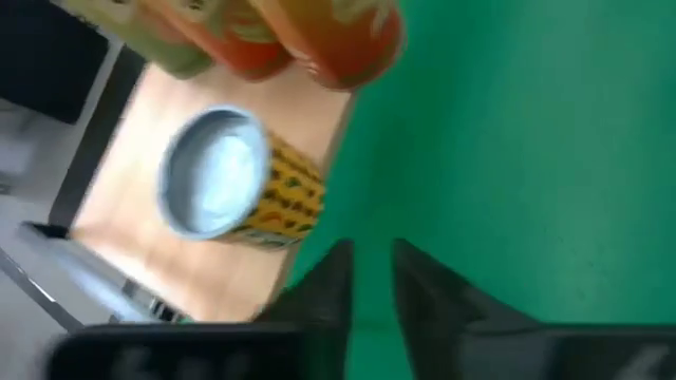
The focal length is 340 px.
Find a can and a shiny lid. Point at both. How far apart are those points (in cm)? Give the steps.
Can: pixel (240, 189), depth ≈ 14.2 cm
Shiny lid: pixel (214, 164), depth ≈ 15.3 cm
Difference in the image plane ≈ 1.9 cm
Depth difference = 15.3 - 14.2 = 1.1 cm
Straight-line distance = sqrt(difference in the image plane^2 + depth difference^2) = sqrt(1.9^2 + 1.1^2) = 2.2 cm
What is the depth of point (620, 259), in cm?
24.6
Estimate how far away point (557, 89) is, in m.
0.294
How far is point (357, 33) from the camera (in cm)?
16.4
